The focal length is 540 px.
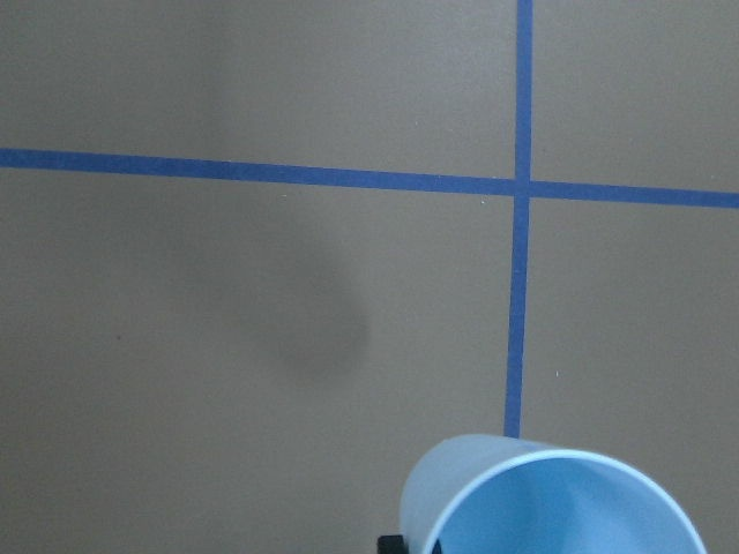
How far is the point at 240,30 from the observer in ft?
0.969

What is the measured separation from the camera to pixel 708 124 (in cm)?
33.9

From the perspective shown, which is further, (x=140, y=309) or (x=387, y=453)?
(x=387, y=453)

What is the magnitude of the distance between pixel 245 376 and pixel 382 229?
0.375 ft

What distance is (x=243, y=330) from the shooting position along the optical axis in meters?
0.300

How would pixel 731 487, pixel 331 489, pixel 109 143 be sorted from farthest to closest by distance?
pixel 731 487 > pixel 331 489 > pixel 109 143

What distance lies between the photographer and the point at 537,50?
1.053ft

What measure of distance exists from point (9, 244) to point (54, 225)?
0.025 m

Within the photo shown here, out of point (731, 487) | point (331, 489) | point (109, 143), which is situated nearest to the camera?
point (109, 143)

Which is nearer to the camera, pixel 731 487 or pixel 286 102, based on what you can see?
pixel 286 102

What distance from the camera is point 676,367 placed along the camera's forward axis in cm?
34.0

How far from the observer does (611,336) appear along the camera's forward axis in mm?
333

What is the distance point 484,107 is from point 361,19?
8.7 cm

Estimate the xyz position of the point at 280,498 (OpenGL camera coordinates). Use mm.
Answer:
(-51, -125, -305)

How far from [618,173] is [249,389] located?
0.841ft

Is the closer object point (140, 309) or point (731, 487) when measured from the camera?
point (140, 309)

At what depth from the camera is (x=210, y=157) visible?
0.295 m

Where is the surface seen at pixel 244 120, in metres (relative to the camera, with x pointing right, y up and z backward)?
(-0.069, 0.088, -0.297)

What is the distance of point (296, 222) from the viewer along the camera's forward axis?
11.90 inches

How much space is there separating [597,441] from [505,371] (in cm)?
7.6

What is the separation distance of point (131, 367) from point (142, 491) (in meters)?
0.069

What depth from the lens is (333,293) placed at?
0.307 m

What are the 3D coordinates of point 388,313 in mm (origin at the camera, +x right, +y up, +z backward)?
(11, -20, -312)
